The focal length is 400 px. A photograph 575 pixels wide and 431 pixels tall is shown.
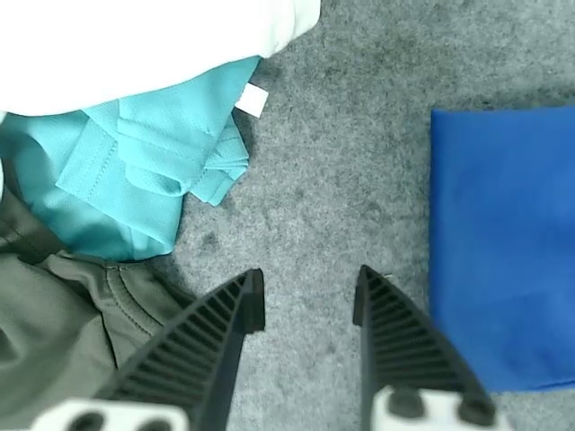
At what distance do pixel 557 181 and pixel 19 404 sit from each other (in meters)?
0.323

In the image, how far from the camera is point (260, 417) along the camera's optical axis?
26.4 centimetres

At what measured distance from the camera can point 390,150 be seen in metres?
0.233

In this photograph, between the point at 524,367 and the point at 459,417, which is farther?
the point at 524,367

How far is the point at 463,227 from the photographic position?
9.14 inches

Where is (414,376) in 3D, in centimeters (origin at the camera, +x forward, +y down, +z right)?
(8.5, 3.3, 2.7)

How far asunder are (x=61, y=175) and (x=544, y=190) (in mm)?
260

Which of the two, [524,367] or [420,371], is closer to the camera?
[420,371]

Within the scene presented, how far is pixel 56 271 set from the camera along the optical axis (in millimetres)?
201

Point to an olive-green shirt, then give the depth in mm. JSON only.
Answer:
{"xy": [54, 332], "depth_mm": 202}

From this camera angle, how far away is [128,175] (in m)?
0.188

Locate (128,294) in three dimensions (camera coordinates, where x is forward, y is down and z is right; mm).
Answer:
(220, 42, -86)

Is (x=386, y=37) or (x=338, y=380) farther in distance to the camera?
(x=338, y=380)

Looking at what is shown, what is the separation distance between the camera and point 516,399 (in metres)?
0.258

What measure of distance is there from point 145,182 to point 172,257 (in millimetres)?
77

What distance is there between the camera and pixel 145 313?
22.3 cm

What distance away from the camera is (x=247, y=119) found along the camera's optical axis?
233 millimetres

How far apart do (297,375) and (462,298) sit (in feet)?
0.364

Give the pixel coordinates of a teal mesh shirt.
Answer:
(117, 171)
